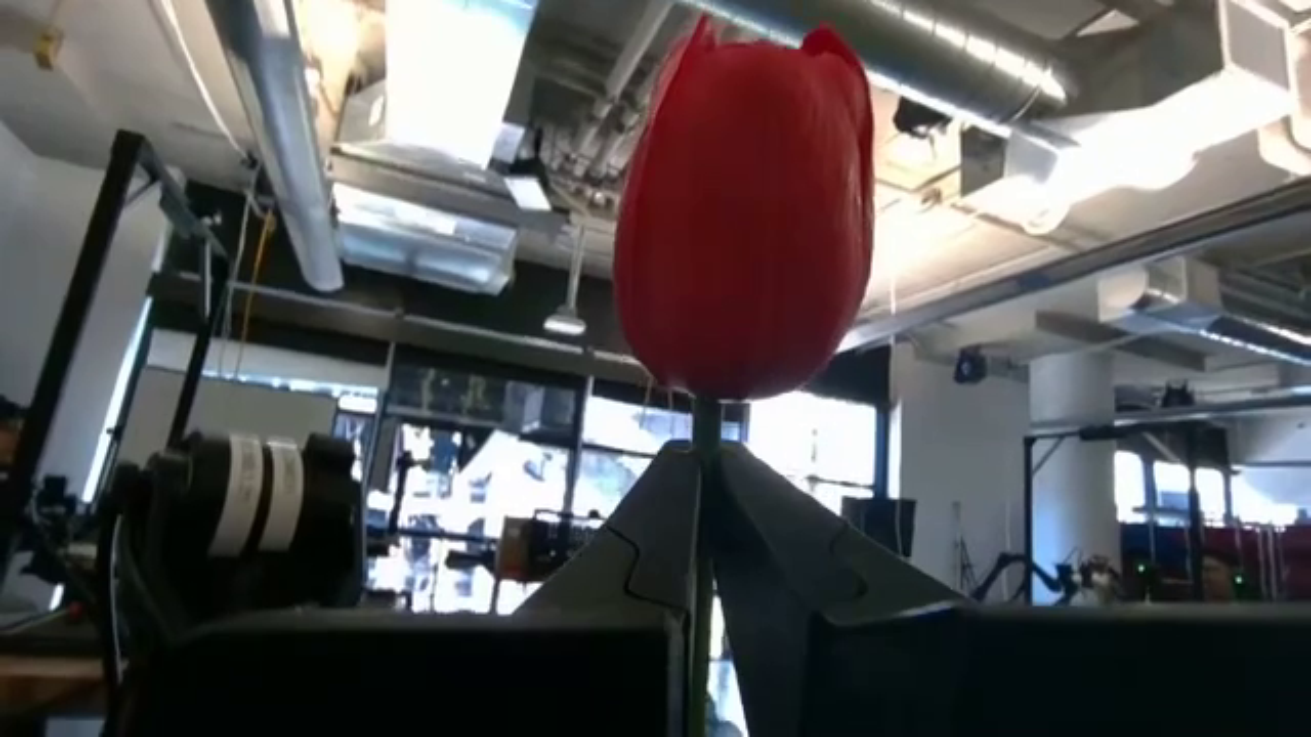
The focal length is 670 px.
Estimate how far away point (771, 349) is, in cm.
9.5
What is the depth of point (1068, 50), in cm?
224.1
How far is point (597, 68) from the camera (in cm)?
276.5
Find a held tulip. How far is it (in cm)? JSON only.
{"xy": [742, 205], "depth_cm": 9.1}
